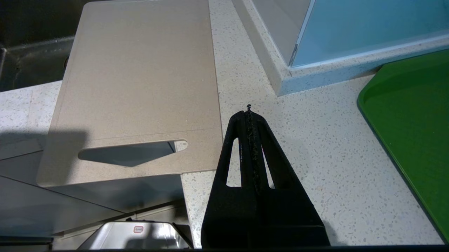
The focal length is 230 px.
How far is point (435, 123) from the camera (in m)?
0.329
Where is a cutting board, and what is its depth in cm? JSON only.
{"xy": [138, 98], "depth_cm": 36.0}
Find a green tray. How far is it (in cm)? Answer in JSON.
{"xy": [402, 100], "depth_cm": 35.3}
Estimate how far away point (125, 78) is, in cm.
38.2
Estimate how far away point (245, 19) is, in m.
0.417
